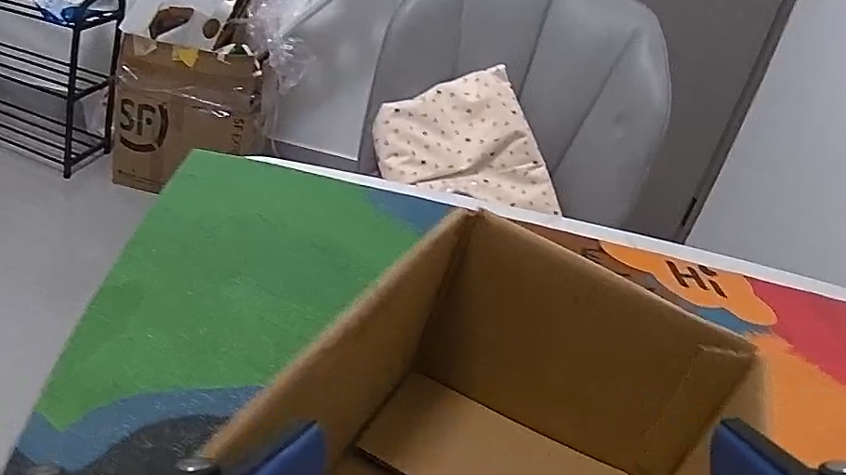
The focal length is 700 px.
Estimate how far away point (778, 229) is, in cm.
184.8
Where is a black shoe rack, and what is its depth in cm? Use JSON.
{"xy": [26, 60], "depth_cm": 171.1}
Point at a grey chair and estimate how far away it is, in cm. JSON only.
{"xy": [527, 60], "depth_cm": 114.1}
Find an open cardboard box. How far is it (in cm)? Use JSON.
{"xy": [582, 348], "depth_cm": 33.1}
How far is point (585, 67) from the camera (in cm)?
112.9
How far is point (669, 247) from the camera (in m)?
0.651
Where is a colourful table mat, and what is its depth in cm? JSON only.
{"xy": [202, 275], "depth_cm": 38.0}
